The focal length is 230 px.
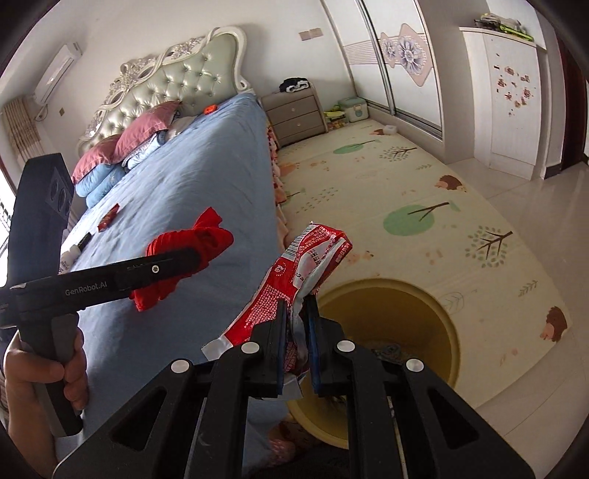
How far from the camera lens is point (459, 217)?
2.239ft

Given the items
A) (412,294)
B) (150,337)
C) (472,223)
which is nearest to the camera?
(150,337)

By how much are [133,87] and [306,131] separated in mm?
1678

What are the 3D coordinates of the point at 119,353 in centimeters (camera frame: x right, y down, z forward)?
(-14.1, 8.6, 12.9)

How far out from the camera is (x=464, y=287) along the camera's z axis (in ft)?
1.718

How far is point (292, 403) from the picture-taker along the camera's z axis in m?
0.279

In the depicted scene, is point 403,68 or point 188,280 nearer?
point 188,280

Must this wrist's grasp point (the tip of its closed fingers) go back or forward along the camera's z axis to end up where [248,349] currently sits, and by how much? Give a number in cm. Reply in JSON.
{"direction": "back", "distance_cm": 5.3}

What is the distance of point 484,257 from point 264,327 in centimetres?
78.8

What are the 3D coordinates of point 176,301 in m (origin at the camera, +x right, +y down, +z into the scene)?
(-0.120, 0.055, 0.207)

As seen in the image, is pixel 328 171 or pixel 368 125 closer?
pixel 328 171

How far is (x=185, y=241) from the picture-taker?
0.521 feet

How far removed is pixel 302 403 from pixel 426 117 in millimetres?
1371

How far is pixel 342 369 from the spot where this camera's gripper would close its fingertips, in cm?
6.2

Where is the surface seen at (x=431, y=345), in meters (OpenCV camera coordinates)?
(0.255, 0.179, 0.329)

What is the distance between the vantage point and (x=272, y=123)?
1.541 meters

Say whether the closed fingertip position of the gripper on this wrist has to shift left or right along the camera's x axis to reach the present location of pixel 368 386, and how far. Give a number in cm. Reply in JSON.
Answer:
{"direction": "right", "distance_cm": 2.2}

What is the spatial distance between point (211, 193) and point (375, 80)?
1588 millimetres

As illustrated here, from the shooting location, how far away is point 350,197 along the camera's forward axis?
38.32 inches

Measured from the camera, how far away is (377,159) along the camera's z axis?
1.116 m

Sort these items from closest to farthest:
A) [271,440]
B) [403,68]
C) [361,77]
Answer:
1. [271,440]
2. [403,68]
3. [361,77]

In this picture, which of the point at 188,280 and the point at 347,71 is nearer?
the point at 188,280

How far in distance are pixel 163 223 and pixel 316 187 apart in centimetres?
94.2

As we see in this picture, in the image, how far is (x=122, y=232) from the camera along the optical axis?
0.307 meters

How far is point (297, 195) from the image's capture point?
3.679 ft

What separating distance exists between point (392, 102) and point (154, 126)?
5.466ft

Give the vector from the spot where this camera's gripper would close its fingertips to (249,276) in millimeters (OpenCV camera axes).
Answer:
(-75, 12, 251)
